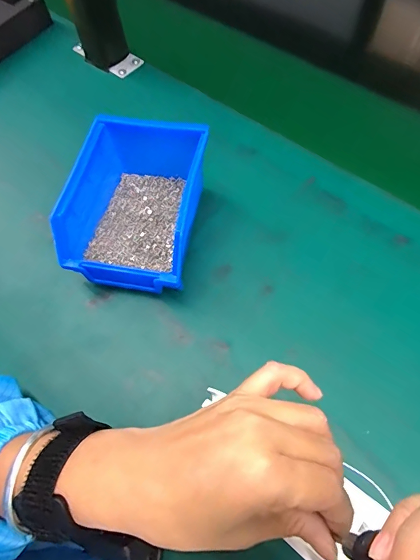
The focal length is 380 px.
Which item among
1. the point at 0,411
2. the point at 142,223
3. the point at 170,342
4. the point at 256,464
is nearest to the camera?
the point at 256,464

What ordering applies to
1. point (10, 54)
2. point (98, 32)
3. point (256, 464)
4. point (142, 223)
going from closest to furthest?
point (256, 464)
point (142, 223)
point (98, 32)
point (10, 54)

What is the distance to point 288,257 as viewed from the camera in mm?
362

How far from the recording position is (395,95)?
1.27 m

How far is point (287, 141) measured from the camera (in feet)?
1.36

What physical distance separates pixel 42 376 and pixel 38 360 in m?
0.02

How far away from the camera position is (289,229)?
375mm

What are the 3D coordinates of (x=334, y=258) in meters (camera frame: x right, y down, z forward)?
(0.117, -0.020, 0.360)

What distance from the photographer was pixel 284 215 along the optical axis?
0.38 m

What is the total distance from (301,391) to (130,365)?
0.527ft

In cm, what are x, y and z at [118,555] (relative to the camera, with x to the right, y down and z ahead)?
(-5.0, 15.2, 21.2)

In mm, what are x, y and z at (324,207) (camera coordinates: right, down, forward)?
(115, -72, 383)

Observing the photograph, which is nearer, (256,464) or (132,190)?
(256,464)

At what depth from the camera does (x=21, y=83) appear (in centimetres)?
48.8

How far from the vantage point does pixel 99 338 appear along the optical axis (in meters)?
0.34

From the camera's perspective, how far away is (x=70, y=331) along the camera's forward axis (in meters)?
0.34

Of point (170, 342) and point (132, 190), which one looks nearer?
point (170, 342)

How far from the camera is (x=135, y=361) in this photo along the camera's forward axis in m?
0.33

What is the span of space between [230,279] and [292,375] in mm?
151

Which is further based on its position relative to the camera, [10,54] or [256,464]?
[10,54]

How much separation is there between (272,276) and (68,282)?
0.19m

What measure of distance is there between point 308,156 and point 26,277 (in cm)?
31.0

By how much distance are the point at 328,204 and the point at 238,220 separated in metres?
0.09
